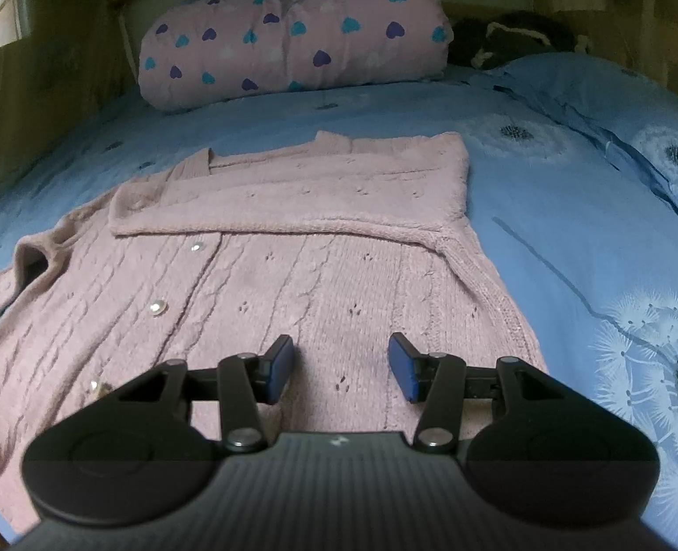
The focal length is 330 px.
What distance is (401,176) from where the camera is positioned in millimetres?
288

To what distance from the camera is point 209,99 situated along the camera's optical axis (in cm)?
74.5

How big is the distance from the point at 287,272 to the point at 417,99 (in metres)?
0.510

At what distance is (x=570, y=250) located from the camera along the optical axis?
199mm

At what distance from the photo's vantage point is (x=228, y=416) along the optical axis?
0.213 feet

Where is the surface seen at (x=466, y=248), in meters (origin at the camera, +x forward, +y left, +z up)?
(0.194, -0.080, 0.016)

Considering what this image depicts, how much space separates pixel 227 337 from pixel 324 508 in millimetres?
151

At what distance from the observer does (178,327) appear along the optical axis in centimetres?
18.7

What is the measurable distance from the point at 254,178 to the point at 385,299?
0.202 m

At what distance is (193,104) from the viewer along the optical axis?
766mm

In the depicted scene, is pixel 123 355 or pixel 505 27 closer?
pixel 123 355

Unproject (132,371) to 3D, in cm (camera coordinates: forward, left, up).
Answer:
(15.9, 12.2, -5.8)

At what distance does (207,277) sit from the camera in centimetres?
22.4

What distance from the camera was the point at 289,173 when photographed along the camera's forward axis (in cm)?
31.6

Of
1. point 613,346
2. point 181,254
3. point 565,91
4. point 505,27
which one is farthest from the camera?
point 505,27

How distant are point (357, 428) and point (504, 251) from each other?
156mm

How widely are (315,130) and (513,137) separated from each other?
282mm

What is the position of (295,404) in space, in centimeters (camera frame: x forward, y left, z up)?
(14.1, 2.0, -5.9)

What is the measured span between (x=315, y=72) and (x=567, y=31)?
93.8 cm

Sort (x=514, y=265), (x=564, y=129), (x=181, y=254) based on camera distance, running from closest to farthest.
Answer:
(x=514, y=265), (x=181, y=254), (x=564, y=129)

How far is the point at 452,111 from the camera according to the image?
471mm

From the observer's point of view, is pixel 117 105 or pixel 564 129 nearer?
pixel 564 129
